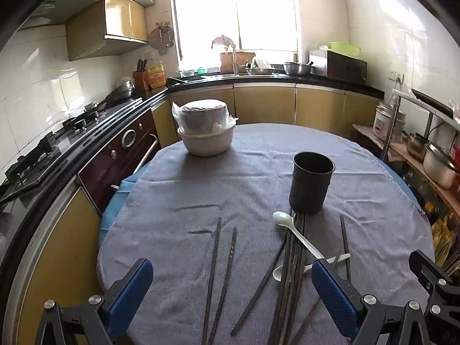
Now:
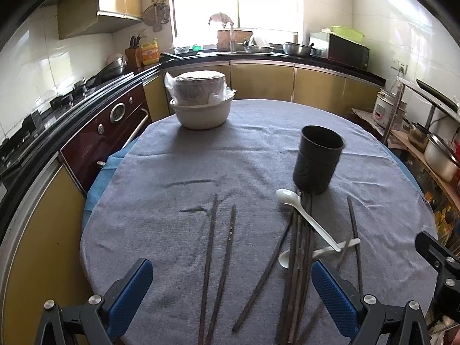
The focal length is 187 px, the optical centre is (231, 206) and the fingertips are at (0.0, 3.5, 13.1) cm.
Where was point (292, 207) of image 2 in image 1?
[286, 228]
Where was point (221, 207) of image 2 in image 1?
[224, 229]
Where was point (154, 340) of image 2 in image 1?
[163, 342]
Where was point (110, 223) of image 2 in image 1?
[125, 242]
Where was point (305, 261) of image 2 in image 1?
[296, 275]
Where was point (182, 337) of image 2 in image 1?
[187, 340]
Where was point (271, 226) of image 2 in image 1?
[268, 245]
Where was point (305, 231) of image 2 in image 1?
[297, 248]
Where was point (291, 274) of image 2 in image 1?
[283, 286]
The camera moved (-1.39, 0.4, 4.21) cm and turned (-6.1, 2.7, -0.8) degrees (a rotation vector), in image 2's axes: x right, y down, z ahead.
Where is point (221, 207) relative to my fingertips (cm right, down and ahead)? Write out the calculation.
In image 1: (224, 229)
Lens distortion: small
Without the rotation = (224, 229) rotated by (6.1, -2.7, 0.8) degrees = (215, 209)
Disparity in x = 215 - 221 = -6 px, too small to triangulate
Depth ~ 30.6 cm
Right of the camera = (x - centre x) * depth / focal length = (221 - 231) * 30.6 / 187 = -1.6 cm
Down from the camera = (y - centre y) * depth / focal length = (207 - 206) * 30.6 / 187 = 0.2 cm
Offset = (right, down, depth) - fingertips = (-1.6, 0.2, 30.6) - (0.0, 3.5, 13.1) = (-1.6, -3.3, 17.5) cm
Would closing now pinch that exact spot? no
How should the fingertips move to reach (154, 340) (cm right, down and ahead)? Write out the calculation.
In image 1: (163, 342)
Lens distortion: too large to triangulate
Depth ~ 17.2 cm
Right of the camera ~ -9.4 cm
Down from the camera ~ 16.5 cm
Offset = (right, down, depth) - fingertips = (-9.4, 16.5, 17.2) - (0.0, 3.5, 13.1) = (-9.4, 13.0, 4.1) cm
Would closing now pinch that exact spot? no
